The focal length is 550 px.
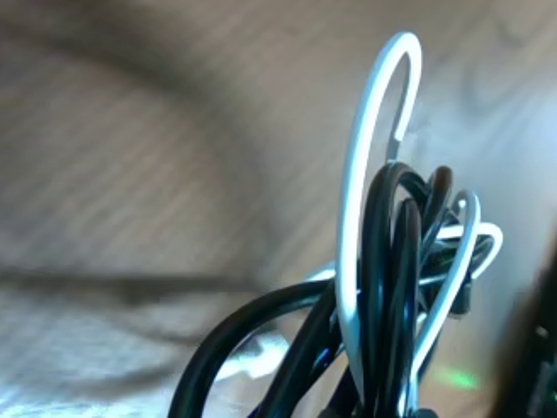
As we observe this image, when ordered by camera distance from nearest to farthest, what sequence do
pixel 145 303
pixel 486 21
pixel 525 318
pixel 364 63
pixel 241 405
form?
pixel 145 303, pixel 241 405, pixel 364 63, pixel 486 21, pixel 525 318

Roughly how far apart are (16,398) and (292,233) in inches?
4.20

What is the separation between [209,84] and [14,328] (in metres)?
0.09

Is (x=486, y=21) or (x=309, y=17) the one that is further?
(x=486, y=21)

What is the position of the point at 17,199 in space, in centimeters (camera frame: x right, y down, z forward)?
(-6.3, -0.2, 15.1)

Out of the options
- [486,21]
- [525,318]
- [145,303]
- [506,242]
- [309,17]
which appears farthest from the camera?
[525,318]

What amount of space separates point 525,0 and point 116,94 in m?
0.34

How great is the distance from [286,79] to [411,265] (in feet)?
0.45

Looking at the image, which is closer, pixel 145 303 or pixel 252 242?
pixel 145 303

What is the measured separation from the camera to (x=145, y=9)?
177 mm

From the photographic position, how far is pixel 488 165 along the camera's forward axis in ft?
1.13

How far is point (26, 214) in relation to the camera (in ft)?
0.50

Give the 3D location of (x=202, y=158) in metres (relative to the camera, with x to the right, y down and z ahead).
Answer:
(-0.024, -0.016, 0.190)

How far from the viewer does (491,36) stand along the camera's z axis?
348mm

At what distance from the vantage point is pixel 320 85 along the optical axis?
23.1cm

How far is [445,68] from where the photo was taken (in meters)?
0.30

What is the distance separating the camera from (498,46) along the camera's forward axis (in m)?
0.35

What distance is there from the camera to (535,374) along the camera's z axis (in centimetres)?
36.4

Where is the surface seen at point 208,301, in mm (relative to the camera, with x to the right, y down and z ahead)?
(-23, 31, 190)

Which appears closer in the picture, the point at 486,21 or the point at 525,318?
the point at 486,21

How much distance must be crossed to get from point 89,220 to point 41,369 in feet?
0.13

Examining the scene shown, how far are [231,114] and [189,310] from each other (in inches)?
2.67

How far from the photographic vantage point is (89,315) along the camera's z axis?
163mm
